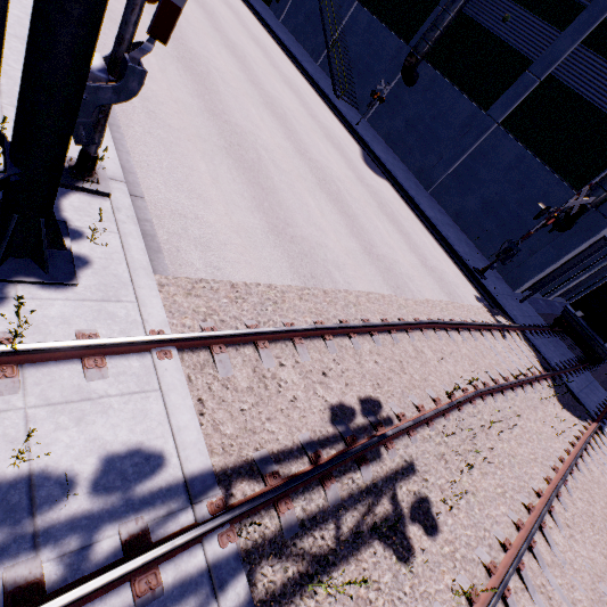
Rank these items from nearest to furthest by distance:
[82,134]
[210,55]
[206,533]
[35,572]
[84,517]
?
[35,572]
[84,517]
[206,533]
[82,134]
[210,55]

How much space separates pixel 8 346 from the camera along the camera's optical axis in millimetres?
3231

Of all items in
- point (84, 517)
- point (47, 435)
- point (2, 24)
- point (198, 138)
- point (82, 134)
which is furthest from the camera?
point (198, 138)

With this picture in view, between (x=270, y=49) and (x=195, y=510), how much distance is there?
26957 mm

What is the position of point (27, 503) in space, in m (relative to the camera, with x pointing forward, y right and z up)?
(2.81, -2.18, -1.58)

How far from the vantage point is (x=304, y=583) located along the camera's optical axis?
153 inches

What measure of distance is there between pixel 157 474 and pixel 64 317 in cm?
198

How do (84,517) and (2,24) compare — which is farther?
(84,517)

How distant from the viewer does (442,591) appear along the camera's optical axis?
4807 mm

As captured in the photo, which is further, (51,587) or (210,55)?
(210,55)

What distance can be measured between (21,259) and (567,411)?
51.2ft

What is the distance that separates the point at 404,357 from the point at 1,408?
7.18 metres

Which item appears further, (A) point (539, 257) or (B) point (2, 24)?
(A) point (539, 257)

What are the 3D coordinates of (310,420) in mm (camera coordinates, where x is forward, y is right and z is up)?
(5280, 93, -1697)

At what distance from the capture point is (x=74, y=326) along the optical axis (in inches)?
155

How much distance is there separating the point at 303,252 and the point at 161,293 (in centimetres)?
435

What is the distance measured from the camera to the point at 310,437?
505 centimetres

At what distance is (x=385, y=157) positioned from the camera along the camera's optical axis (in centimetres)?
2194

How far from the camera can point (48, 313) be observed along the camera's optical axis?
3.84 m

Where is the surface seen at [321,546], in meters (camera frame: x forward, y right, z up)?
(4.24, 0.21, -2.82)

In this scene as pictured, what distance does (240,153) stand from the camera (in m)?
10.3

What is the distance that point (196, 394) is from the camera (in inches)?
173

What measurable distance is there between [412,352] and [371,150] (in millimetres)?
15826
